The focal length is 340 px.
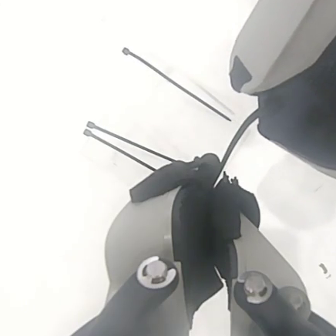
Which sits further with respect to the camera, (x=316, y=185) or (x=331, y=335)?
(x=316, y=185)

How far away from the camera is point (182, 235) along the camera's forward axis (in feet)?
0.356

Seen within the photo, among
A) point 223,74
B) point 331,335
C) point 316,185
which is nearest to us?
point 331,335

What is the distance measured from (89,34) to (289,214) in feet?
0.792

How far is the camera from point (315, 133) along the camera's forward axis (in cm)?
8.4

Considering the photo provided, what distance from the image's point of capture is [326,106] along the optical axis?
83 millimetres

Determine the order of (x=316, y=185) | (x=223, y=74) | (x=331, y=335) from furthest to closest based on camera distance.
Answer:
(x=223, y=74) → (x=316, y=185) → (x=331, y=335)

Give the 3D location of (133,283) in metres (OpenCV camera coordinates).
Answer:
(-0.008, 0.031, 0.090)

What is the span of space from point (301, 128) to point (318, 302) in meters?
0.207

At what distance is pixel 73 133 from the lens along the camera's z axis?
1.078 ft

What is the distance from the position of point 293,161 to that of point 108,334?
0.223 metres

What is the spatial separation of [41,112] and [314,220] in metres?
0.261

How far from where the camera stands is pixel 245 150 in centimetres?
27.7

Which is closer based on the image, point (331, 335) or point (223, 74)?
point (331, 335)

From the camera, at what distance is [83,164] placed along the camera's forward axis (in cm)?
32.0

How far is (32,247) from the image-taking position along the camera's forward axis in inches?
12.68

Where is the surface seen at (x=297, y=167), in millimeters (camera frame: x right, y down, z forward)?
(104, 1, 262)

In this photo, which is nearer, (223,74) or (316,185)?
(316,185)

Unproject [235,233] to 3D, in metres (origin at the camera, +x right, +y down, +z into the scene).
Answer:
(0.023, 0.022, 0.110)

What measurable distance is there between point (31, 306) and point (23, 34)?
0.253m

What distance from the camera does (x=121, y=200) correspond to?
0.994 ft

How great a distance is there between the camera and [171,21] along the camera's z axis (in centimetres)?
31.6

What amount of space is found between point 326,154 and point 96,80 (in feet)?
0.906
